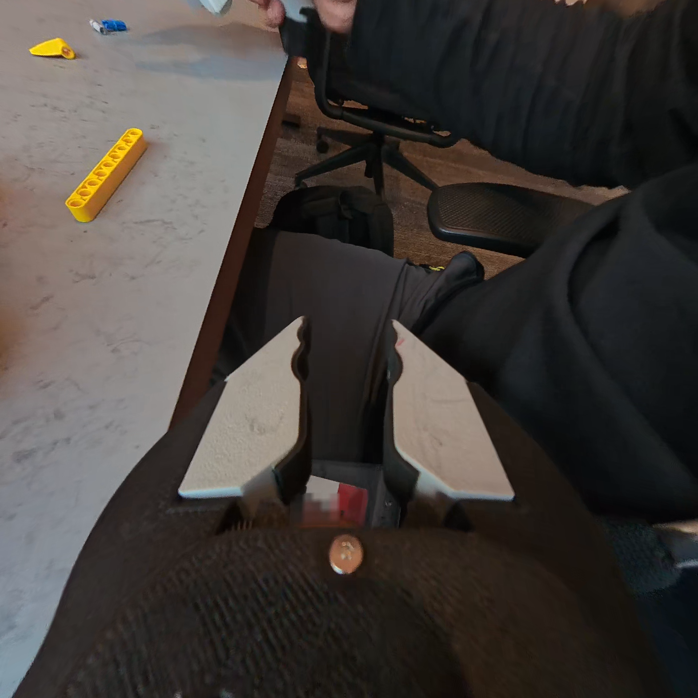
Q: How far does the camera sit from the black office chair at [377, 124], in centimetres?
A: Its depth is about 93.7 cm.
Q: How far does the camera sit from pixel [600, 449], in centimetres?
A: Its depth is about 12.0 cm.
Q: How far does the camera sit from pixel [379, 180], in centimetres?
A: Its depth is about 116.3 cm.
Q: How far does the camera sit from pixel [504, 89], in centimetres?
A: Its depth is about 25.9 cm.
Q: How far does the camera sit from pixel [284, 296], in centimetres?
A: Its depth is about 25.9 cm.
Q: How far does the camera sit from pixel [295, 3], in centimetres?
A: Its depth is about 24.1 cm.
